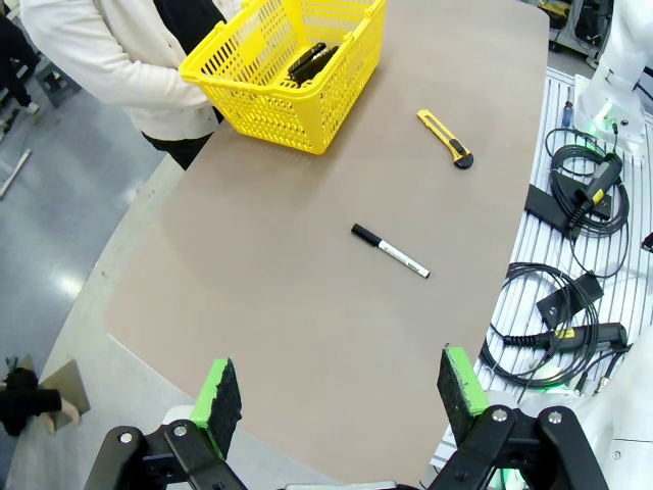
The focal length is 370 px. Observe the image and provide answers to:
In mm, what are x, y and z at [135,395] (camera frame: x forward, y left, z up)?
(1398, 840, -652)

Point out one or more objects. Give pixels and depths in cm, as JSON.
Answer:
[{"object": "basket", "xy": [290, 117], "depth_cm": 52.6}]

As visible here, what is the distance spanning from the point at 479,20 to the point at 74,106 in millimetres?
3017

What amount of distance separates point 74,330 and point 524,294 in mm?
1957

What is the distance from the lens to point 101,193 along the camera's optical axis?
75.74 inches

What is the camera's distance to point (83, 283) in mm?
1695

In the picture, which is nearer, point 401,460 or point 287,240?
point 401,460

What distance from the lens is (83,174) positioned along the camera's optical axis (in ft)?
6.670

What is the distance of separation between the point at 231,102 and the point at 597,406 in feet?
2.189

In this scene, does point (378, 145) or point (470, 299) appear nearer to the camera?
point (470, 299)

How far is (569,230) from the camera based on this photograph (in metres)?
0.633

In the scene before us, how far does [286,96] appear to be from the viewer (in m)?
0.459

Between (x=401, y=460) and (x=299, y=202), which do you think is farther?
(x=299, y=202)

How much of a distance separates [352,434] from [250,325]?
0.217 m

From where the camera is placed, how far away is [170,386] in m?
1.396

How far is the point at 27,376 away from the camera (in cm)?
145.4

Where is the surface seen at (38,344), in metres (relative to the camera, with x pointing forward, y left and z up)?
(1.602, 1.634, -0.548)

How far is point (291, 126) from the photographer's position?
551mm
